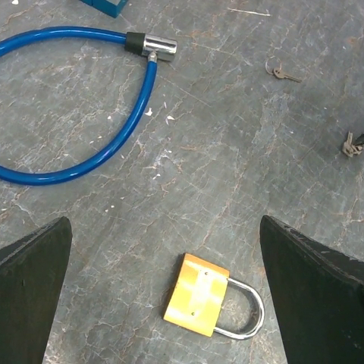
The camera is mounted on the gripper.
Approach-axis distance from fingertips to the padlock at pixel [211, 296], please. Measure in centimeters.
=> 3.5 centimeters
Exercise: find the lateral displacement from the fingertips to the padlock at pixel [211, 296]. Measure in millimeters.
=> right 44 millimeters
